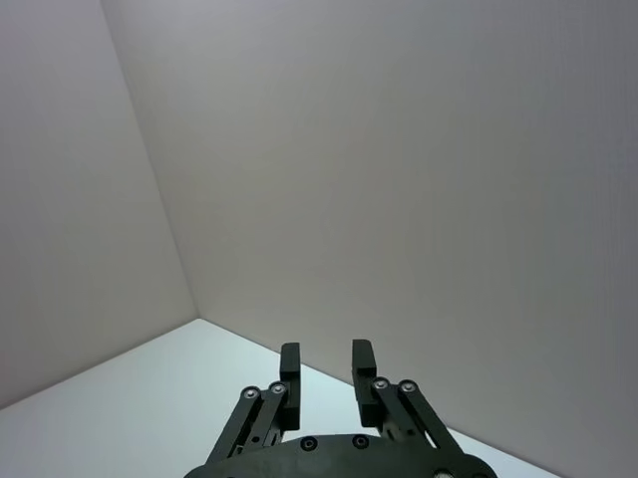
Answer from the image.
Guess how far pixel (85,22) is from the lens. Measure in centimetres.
69.5 cm.
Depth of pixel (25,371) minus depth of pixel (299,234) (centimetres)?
17.4 cm.
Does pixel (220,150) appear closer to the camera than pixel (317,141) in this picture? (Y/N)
N.
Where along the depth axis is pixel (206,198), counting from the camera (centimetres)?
71.8 cm.
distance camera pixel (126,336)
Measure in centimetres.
82.7 cm.
